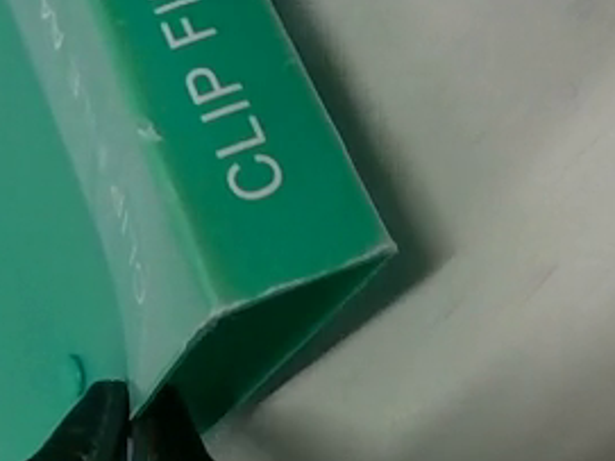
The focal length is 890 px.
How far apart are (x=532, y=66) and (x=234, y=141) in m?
0.03

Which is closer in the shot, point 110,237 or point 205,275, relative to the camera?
point 205,275

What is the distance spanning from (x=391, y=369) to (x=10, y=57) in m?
0.09

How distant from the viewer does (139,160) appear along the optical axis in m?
0.11

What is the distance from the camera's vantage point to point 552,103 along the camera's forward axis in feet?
0.32

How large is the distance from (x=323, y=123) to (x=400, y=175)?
1.2 cm

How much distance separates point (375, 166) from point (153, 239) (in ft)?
0.10

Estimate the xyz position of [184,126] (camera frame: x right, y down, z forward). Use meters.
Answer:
(-0.015, -0.013, 0.109)

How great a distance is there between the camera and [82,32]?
0.12m

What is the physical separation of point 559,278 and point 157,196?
0.05 m

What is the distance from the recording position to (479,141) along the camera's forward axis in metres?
0.10

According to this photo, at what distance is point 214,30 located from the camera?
11.5cm

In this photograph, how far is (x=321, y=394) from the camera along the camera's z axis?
0.13m

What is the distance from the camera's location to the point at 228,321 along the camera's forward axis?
4.04 inches

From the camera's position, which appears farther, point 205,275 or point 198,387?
point 198,387

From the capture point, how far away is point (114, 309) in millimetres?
136

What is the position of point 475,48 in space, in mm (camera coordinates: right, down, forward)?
(18, -20, 103)

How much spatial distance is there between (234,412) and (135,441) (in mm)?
29

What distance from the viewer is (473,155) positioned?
0.10m

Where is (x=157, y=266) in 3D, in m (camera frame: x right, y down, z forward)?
(-0.019, 0.005, 0.111)
